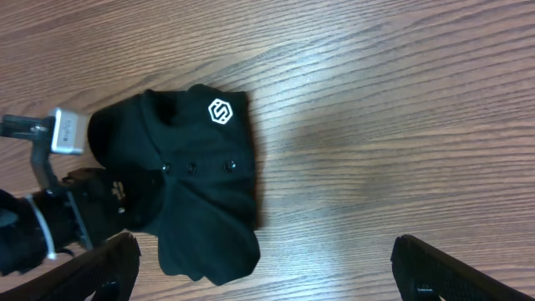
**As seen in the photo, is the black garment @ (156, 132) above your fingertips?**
Yes.

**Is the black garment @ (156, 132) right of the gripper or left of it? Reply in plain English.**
The black garment @ (156, 132) is positioned to the gripper's left.

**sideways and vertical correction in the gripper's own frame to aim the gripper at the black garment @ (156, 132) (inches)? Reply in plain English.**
To line the gripper up with the black garment @ (156, 132) in its own frame, it should move 4.9 in to the left and 1.5 in down.

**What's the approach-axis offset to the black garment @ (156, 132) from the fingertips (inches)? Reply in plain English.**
Depth-wise, along the approach, the black garment @ (156, 132) lies in front of the fingers by 8.5 in.

